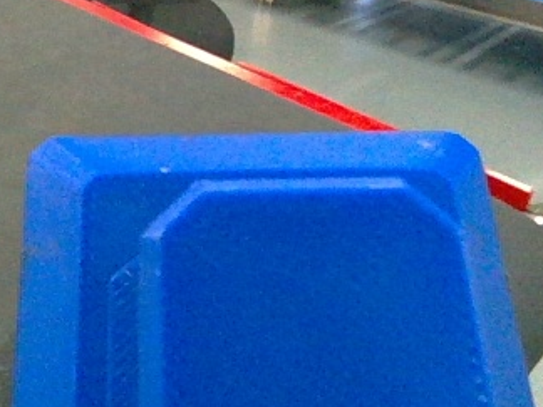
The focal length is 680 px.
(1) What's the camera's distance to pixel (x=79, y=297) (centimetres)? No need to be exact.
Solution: approximately 6 centimetres
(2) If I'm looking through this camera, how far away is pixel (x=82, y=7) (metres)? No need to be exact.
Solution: approximately 0.85 metres
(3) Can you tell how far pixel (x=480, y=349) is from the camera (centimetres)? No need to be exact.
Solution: approximately 7 centimetres
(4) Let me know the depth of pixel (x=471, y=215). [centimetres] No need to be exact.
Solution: approximately 7 centimetres
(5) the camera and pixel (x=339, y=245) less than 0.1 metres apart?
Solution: yes
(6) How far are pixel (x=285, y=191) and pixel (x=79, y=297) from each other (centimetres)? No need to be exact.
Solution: approximately 2 centimetres
